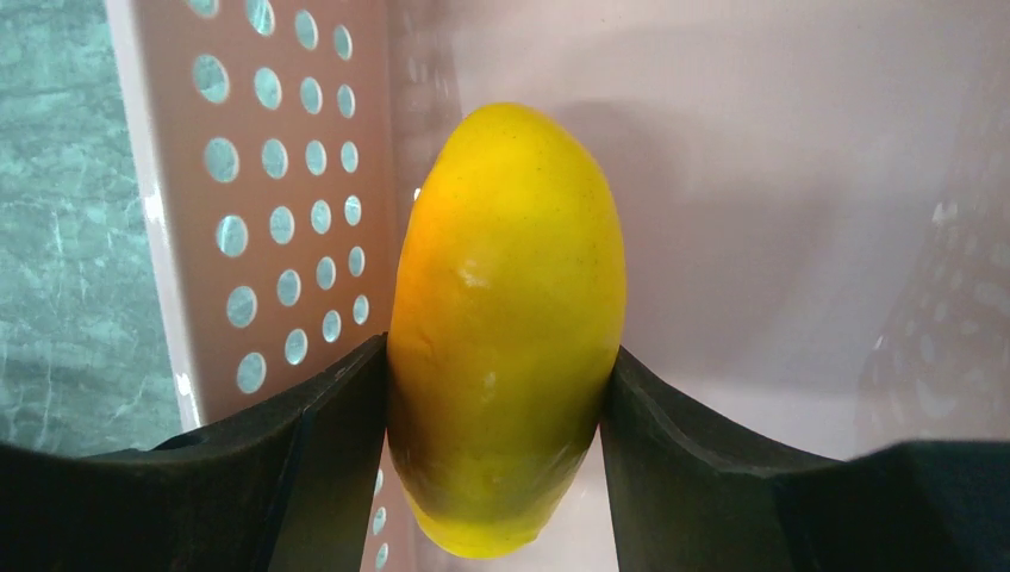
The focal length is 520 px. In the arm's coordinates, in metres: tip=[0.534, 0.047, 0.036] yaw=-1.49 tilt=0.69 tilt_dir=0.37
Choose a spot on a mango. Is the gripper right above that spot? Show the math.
Mango: at (506, 322)
Spot straight below the gripper: (494, 348)
Offset right in the picture ≈ 0.016 m
Offset up in the picture ≈ 0.022 m
Picture right, in the arm's axes = (cos(yaw), sin(yaw)) = (cos(-1.49), sin(-1.49)) = (0.081, -0.997)
Picture up, in the arm's axes = (-sin(yaw), cos(yaw)) = (0.997, 0.081)
Move = offset right × picture right + offset up × picture up = 0.016 × (0.081, -0.997) + 0.022 × (0.997, 0.081) = (0.023, -0.014) m
Target = tip + move = (0.534, 0.047) + (0.023, -0.014) = (0.557, 0.033) m
Distance to move = √(0.023² + (-0.014)²) = 0.027 m
Lined up (within 0.02 m)? 0.027 ≥ 0.02, so no
